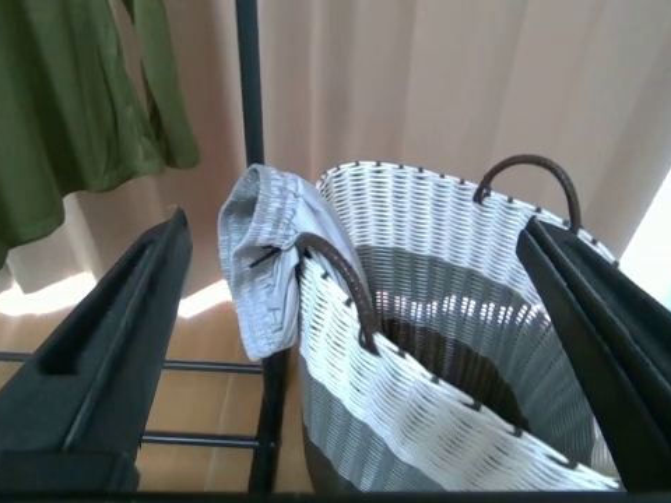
farther target (point (650, 146), point (20, 203)):
point (650, 146)
farther target (point (312, 368), point (215, 126)):
point (215, 126)
farther target (point (24, 309), point (28, 222)):
point (24, 309)
estimated depth of point (274, 453) (centimeters):
75.5
point (28, 222) distance from point (274, 453) (centimeters):
51.2
Distance (point (650, 146), point (24, 309)) (centimeters):
130.5
